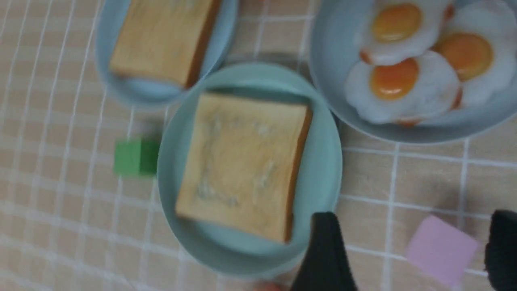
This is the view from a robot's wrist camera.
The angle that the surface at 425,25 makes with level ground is 14 degrees.
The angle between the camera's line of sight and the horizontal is 62 degrees.
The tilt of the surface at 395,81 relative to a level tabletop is 10 degrees.
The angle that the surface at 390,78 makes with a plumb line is 78 degrees.
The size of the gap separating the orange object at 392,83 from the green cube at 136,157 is 21.4 centimetres.
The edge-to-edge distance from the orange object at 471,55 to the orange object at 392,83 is 1.7 centimetres.
